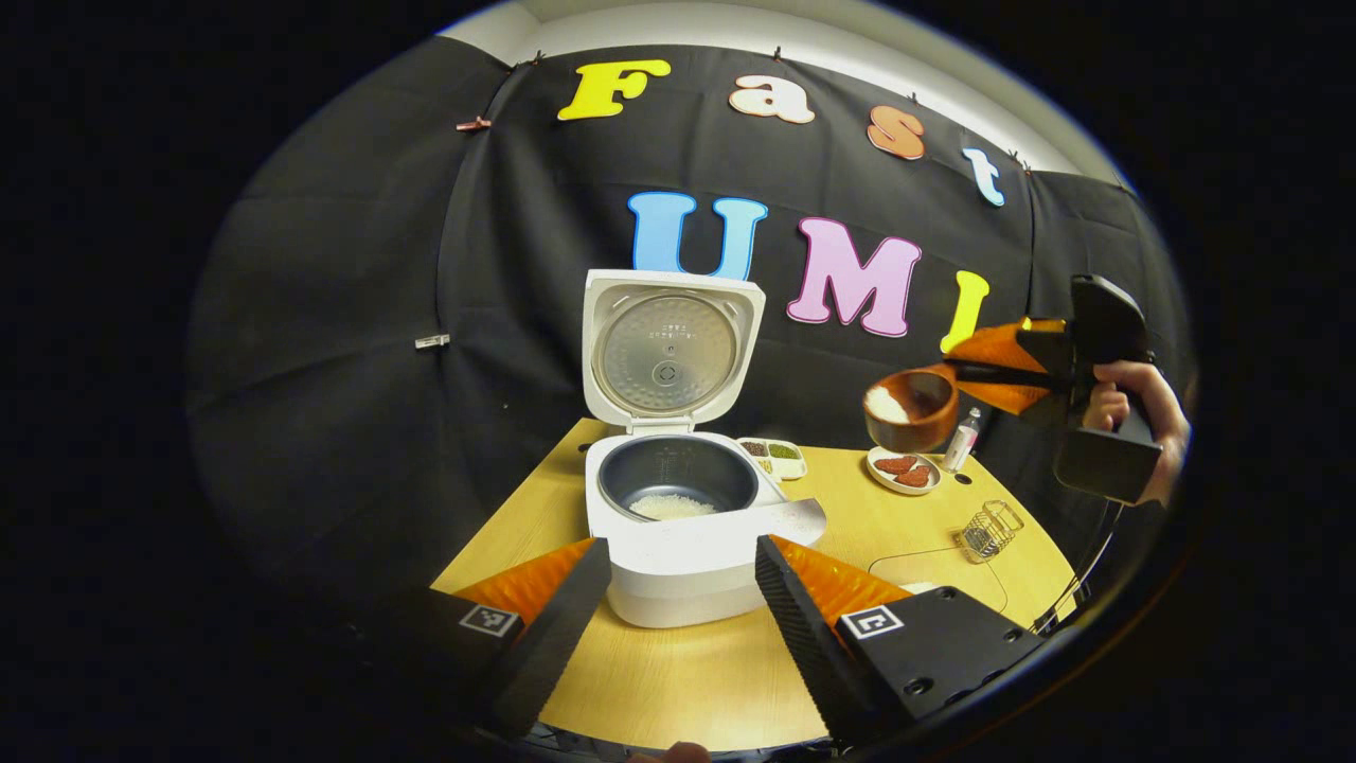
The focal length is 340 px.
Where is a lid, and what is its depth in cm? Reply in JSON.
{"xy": [671, 321], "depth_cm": 43.1}
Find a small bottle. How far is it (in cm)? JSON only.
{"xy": [967, 430], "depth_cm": 60.2}
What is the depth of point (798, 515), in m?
0.291
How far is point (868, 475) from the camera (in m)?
0.665
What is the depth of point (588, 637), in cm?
27.3
